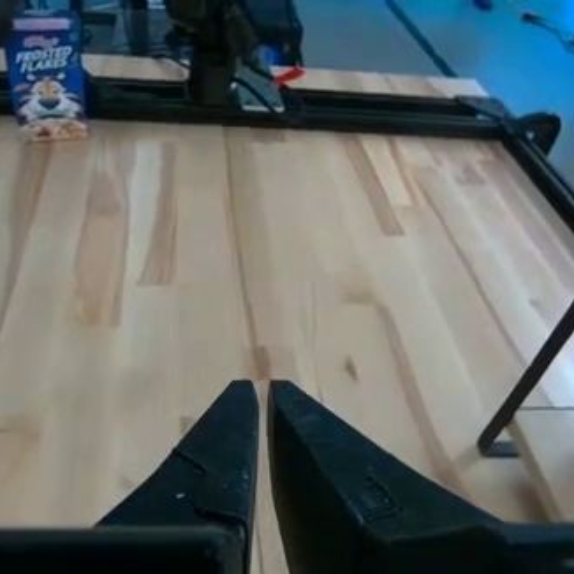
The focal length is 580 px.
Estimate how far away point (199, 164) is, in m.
0.615
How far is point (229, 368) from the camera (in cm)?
41.9
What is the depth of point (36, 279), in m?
0.468
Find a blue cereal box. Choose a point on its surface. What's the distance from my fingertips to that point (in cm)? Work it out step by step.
Where the fingertips would meet: pixel (272, 415), depth: about 10.9 cm
Blue cereal box: pixel (43, 44), depth: about 54.9 cm
Ahead = object depth - fingertip depth = 54.9 - 10.9 = 44.0 cm
Right of the fingertips: about -17.6 cm
Down from the fingertips: about -27.9 cm
Total distance = sqrt(ahead^2 + right^2 + down^2) = sqrt(44.0^2 + (-17.6)^2 + (-27.9)^2) = 55.0 cm
